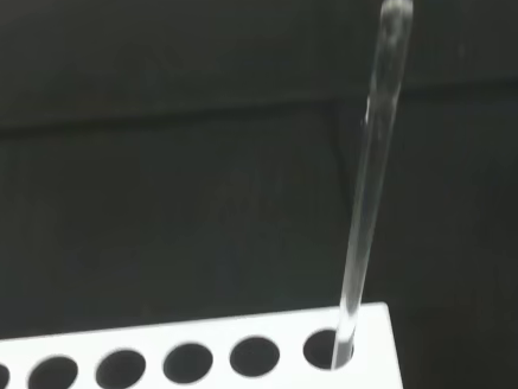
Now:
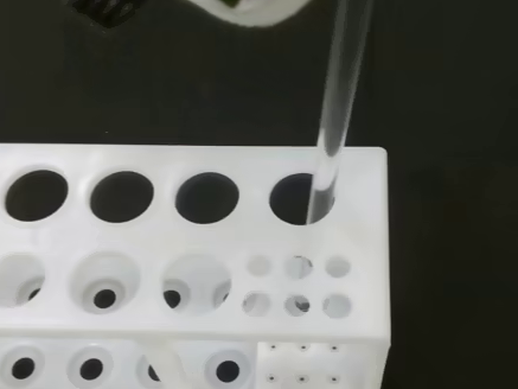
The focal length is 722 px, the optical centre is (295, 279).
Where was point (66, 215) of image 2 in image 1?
[147, 382]
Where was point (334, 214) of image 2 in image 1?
[355, 358]
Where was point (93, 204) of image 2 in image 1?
[165, 371]
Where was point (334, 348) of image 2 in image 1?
out of view
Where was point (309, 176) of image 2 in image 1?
[333, 331]
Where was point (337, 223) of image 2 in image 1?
[359, 365]
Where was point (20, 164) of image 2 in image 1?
[105, 347]
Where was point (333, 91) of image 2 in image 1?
[351, 274]
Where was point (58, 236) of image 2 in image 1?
out of view
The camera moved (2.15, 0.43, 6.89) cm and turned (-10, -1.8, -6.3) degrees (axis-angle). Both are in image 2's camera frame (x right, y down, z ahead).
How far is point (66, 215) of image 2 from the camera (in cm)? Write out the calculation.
Match in image 1: (147, 382)
Lens distortion: small
With the camera's turn undone = (147, 382) rotated by (10, 1.8, 6.3) degrees = (168, 240)
Shift in x = 168 - 66 = 102 px
Pixels from centre = 168 - 295 = -127 px
Depth = (focal length * move right - pixels from centre * move ahead) / shift = (722 * 2.15 - (-127) * 6.89) / 102 = (1552.3 - (-875.03)) / 102 = 2427.33 / 102 = 23.8 cm
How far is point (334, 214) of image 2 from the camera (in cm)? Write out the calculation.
Match in image 1: (355, 358)
Lens distortion: small
With the camera's turn undone = (355, 358) rotated by (10, 1.8, 6.3) degrees = (375, 239)
Shift in x = 375 - 334 = 41 px
Pixels from centre = 375 - 295 = 80 px
Depth = (focal length * move right - pixels from centre * move ahead) / shift = (722 * 2.15 - 80 * 6.89) / 41 = (1552.3 - 551.2) / 41 = 1001.1 / 41 = 24.4 cm
